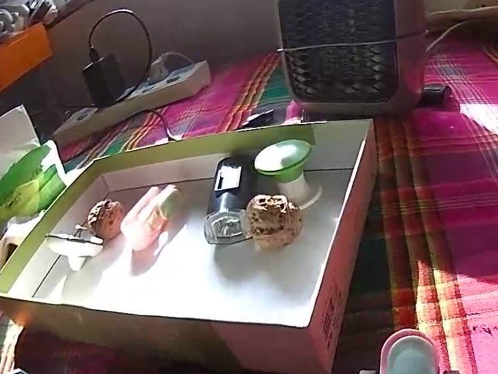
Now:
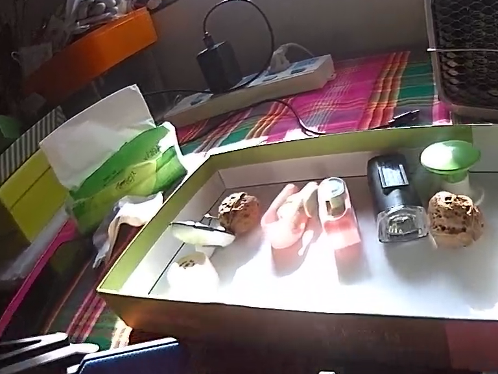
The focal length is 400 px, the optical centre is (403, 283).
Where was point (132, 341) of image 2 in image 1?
[17, 355]
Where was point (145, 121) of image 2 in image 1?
[30, 141]
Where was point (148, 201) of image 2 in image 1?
[31, 220]
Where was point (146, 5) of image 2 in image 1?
[42, 20]
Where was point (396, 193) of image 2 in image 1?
[225, 197]
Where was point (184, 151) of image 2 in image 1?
[67, 168]
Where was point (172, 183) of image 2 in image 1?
[53, 200]
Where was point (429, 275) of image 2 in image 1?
[251, 274]
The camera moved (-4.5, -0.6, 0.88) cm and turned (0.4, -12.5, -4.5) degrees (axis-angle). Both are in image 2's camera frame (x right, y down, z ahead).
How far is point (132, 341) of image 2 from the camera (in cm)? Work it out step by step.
Match in image 1: (17, 355)
Lens distortion: too large to triangulate
Estimated depth ≈ 20.4 cm
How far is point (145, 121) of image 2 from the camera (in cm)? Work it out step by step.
Match in image 1: (30, 141)
Lens distortion: too large to triangulate
Estimated depth ≈ 33.1 cm
